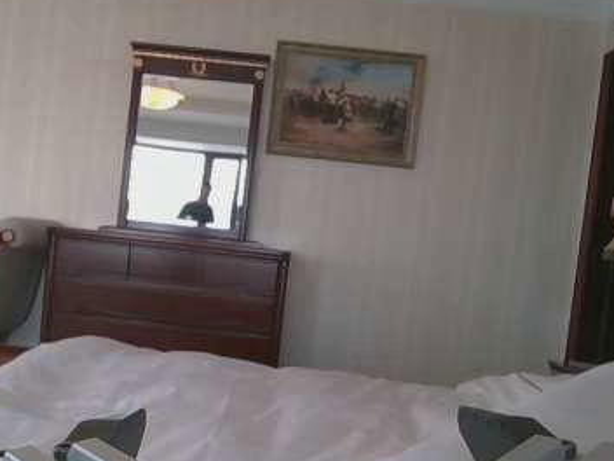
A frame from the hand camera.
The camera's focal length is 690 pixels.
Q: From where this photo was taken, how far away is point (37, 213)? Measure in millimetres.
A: about 3551 millimetres
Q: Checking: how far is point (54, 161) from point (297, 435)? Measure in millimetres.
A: about 2833 millimetres
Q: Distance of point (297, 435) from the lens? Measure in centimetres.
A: about 114.4 centimetres
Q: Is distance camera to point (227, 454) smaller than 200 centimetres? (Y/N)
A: Y
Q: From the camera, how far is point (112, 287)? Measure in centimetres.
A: about 313.8 centimetres
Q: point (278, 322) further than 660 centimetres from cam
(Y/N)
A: N
